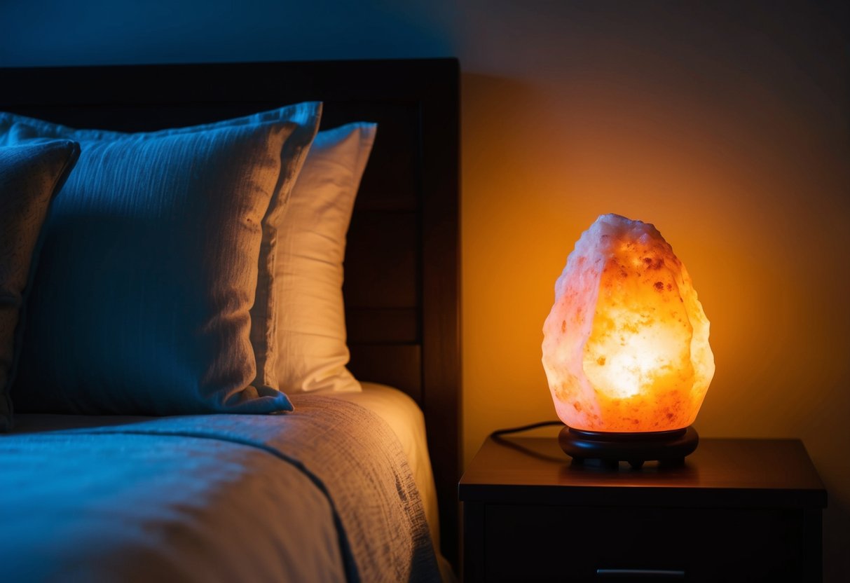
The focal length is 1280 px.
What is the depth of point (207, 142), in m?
1.677
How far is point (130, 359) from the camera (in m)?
1.569
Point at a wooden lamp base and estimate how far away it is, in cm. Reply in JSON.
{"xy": [629, 446], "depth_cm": 160.4}
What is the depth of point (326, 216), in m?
1.874
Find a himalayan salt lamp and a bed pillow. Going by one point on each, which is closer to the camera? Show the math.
Himalayan salt lamp: at (626, 347), depth ≈ 160.6 cm
Bed pillow: at (318, 263), depth ≈ 185.6 cm
Compare the depths: 160.6 < 185.6
Closer to the camera: himalayan salt lamp
